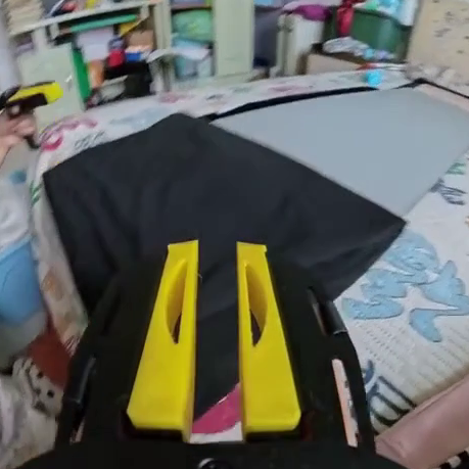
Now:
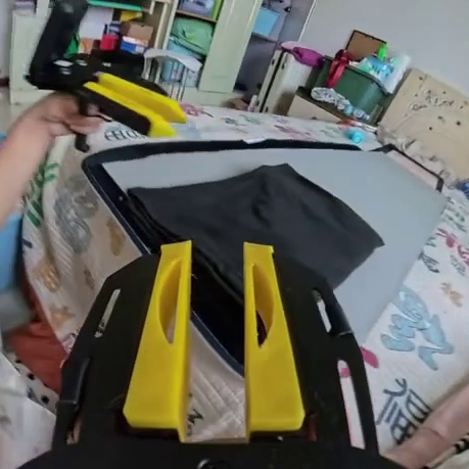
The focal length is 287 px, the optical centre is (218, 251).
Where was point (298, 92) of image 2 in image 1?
[312, 50]
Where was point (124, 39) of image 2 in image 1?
[127, 50]
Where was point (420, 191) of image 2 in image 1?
[456, 120]
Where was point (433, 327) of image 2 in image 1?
[444, 278]
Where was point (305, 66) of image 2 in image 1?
[313, 23]
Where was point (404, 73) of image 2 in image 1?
[417, 0]
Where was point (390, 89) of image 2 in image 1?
[407, 21]
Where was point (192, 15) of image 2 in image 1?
[187, 7]
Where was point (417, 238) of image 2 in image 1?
[437, 169]
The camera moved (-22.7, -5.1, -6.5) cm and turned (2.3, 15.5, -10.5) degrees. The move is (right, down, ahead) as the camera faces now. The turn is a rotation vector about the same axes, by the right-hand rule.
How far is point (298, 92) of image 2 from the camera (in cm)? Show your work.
In image 1: (312, 50)
Lens distortion: too large to triangulate
Depth ≈ 241.5 cm
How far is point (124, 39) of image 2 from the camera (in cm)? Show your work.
In image 1: (127, 50)
Lens distortion: too large to triangulate
Depth ≈ 227.7 cm
